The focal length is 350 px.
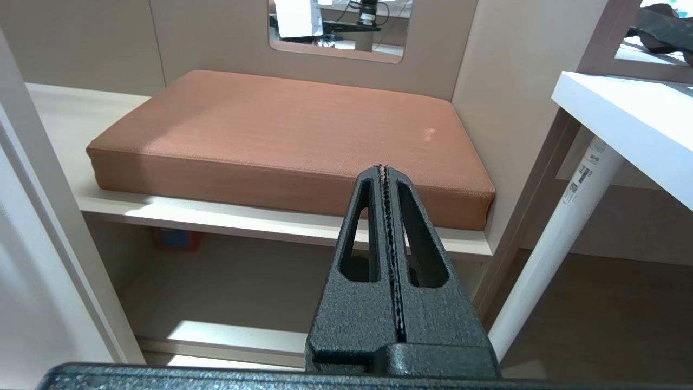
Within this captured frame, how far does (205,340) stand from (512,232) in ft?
2.161

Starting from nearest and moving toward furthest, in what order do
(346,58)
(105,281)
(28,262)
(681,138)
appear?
(681,138) → (28,262) → (105,281) → (346,58)

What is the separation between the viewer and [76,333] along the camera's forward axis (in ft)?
1.867

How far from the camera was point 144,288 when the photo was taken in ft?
2.691

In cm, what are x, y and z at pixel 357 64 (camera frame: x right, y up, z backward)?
(2.4, 33.8, -86.6)

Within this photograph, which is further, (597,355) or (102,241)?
(597,355)

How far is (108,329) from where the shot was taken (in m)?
0.580

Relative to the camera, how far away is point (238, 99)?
2.386 feet

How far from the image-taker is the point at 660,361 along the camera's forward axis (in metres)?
0.873

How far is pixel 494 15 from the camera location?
0.654m

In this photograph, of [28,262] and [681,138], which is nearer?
[681,138]

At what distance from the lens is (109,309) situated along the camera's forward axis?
57.8cm

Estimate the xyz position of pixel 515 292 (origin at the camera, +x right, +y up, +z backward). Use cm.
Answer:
(25.5, -14.4, -52.3)

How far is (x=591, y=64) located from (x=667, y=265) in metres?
1.135

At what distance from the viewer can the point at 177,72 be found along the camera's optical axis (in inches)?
34.93

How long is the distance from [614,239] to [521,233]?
85.0 centimetres

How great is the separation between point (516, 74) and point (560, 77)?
0.154 meters

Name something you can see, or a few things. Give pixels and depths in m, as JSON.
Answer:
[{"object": "white table", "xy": [622, 114], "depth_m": 0.299}, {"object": "cushion", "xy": [293, 136], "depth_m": 0.622}]
